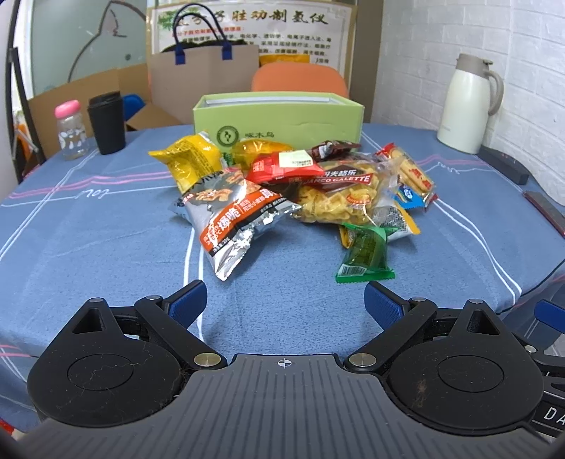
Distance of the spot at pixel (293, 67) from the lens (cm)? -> approximately 82.4cm
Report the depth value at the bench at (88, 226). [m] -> approximately 0.259m
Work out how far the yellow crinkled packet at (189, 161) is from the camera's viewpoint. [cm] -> approximately 29.1cm
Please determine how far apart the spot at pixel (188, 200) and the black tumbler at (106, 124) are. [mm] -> approximately 380mm
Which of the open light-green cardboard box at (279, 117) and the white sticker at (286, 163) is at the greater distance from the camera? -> the open light-green cardboard box
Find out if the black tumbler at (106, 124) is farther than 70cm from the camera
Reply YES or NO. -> NO
